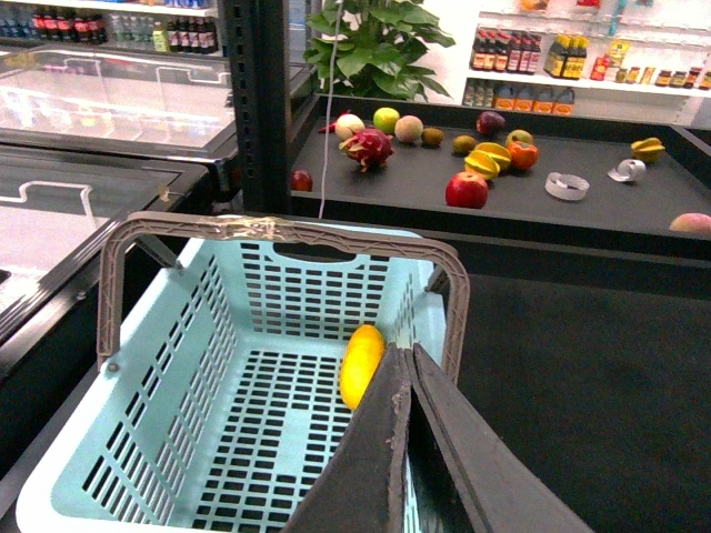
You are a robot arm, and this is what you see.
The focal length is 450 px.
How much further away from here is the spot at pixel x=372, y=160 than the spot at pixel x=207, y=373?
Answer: 62.4 centimetres.
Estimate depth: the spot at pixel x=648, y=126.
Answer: 144.6 centimetres.
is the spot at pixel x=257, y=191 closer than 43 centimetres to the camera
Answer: No.
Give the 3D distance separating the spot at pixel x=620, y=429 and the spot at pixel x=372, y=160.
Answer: 81.9 centimetres.
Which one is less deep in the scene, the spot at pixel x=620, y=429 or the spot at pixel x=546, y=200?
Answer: The spot at pixel x=620, y=429.
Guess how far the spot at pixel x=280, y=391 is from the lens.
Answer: 58.6 centimetres.
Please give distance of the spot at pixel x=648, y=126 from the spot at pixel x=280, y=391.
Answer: 151.0 centimetres.
